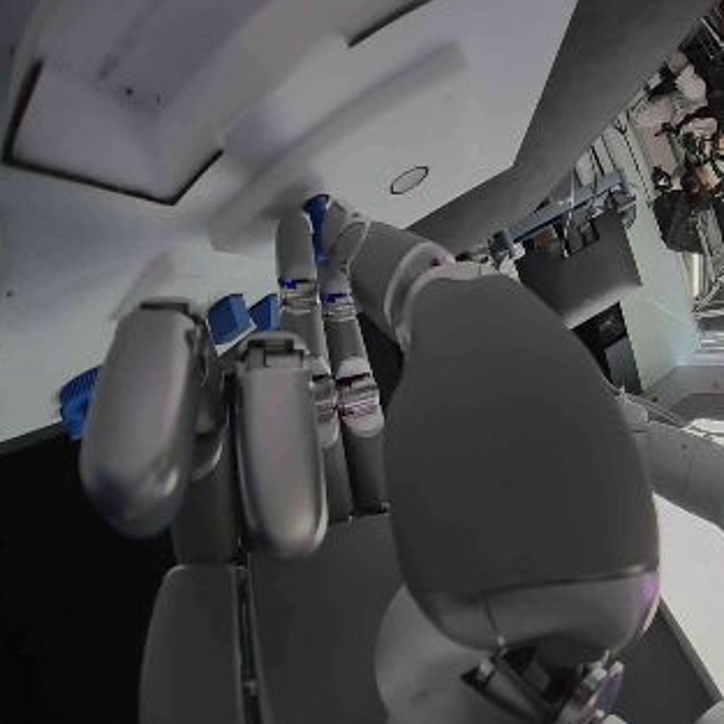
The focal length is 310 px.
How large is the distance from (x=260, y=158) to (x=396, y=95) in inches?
1.86

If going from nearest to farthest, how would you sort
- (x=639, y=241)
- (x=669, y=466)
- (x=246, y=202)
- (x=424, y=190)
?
(x=246, y=202)
(x=424, y=190)
(x=669, y=466)
(x=639, y=241)

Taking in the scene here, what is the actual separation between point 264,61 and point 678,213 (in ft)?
10.103

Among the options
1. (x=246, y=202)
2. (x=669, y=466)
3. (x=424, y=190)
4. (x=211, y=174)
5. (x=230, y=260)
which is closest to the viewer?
(x=211, y=174)

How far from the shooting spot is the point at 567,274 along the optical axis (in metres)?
1.202

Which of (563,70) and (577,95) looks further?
(577,95)

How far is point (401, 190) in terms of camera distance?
0.155 metres

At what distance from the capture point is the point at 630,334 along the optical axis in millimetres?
2208

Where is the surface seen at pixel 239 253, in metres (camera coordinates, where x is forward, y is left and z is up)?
(0.134, 0.057, 0.039)

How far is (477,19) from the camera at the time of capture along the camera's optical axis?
66mm

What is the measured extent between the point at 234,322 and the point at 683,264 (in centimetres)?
358.3

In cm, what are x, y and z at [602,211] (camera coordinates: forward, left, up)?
(109.7, -111.7, 55.5)

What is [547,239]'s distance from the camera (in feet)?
4.058

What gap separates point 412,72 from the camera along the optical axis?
0.260ft

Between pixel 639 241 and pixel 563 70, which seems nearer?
pixel 563 70

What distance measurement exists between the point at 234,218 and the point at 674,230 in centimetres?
315.4

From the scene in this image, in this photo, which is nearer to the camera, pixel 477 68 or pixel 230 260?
pixel 477 68

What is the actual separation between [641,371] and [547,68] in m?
3.376

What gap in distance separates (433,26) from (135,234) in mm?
108

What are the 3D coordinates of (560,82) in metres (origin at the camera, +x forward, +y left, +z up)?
(0.122, -0.110, 0.127)

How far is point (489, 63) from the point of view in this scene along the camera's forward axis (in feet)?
0.285

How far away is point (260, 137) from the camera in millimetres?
82

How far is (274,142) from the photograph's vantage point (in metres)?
0.087
